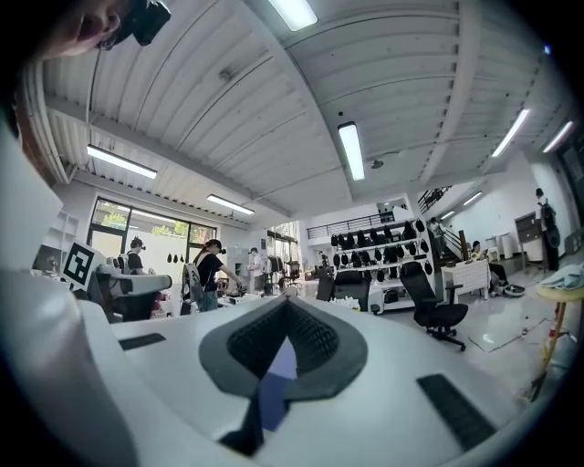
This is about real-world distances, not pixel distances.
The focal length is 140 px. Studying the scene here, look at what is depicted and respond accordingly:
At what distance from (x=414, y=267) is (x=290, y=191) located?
2.832 m

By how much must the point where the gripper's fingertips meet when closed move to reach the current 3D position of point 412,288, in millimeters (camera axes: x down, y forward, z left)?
(688, 1212, -1564)

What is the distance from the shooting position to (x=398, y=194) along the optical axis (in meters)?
2.962

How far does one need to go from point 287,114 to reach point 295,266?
5.904 metres

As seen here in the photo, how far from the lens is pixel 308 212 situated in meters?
4.248

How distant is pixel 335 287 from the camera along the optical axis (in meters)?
1.786

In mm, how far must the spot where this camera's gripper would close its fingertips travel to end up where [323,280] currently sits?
2081

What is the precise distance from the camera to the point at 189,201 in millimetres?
3210

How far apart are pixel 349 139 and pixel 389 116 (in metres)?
0.802

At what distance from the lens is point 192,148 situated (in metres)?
1.670

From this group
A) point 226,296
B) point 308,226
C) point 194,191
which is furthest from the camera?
point 308,226

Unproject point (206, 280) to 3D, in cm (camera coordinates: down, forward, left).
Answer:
(60.0, 144.3, 98.3)

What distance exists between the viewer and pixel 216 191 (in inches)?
117.15

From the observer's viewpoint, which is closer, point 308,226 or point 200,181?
point 200,181

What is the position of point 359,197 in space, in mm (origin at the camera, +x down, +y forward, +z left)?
(-889, 3465, -1918)

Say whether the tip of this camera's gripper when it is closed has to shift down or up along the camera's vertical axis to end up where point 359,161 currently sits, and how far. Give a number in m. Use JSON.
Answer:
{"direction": "up", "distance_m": 1.033}

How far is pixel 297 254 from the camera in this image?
24.024 ft

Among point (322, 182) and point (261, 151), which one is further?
point (322, 182)

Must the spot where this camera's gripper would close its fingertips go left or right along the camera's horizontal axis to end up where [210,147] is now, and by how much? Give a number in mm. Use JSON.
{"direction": "left", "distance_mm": 1190}

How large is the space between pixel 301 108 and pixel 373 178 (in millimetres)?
2284

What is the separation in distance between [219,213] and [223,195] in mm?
1337

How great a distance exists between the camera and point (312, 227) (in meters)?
7.845

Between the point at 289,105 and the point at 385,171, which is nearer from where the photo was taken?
the point at 289,105

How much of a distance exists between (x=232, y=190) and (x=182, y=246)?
2.586 m

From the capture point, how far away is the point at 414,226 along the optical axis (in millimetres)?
2320

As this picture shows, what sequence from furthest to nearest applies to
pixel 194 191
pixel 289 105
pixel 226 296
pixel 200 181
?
pixel 194 191
pixel 200 181
pixel 226 296
pixel 289 105

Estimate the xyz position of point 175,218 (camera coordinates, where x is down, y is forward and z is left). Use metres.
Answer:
(-0.348, 3.441, 3.410)
